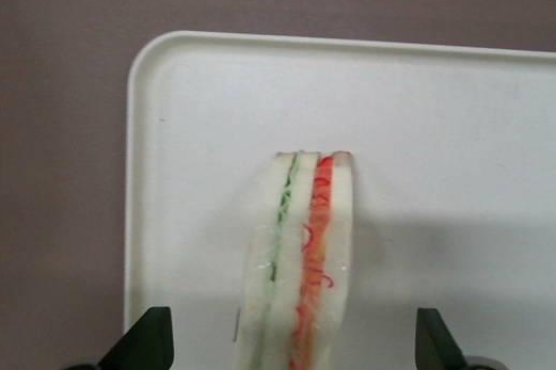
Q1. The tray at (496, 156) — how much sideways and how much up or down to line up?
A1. 117 mm right and 52 mm up

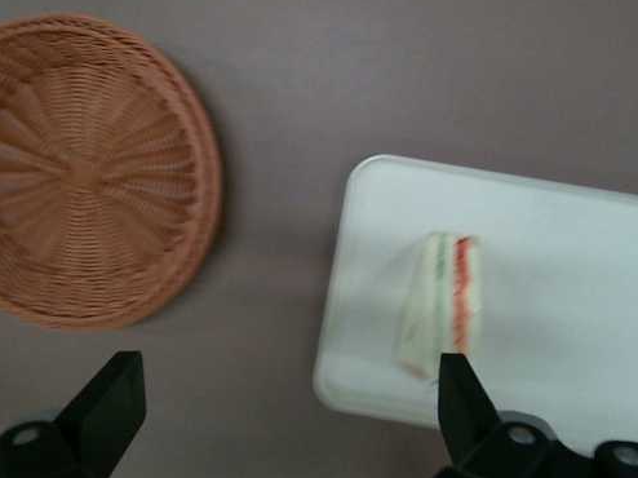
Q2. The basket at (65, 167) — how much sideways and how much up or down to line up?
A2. 255 mm left and 27 mm up

